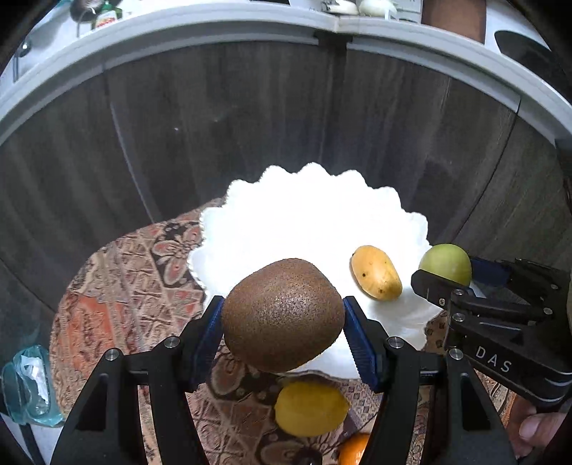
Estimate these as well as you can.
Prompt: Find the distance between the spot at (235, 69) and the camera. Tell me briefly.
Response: Close to 11.2 inches.

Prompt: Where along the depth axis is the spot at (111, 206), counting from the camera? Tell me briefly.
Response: Looks like 12.3 inches.

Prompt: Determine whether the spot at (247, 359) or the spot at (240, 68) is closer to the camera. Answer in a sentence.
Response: It looks like the spot at (247, 359) is nearer.

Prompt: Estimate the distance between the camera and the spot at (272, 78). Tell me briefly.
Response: Roughly 13.1 inches.

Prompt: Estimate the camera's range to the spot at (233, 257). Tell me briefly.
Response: 9.9 inches.

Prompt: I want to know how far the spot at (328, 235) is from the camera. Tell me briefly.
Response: Depth: 12.0 inches.

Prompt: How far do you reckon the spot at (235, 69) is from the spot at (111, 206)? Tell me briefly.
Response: Roughly 13.2 inches in a straight line.

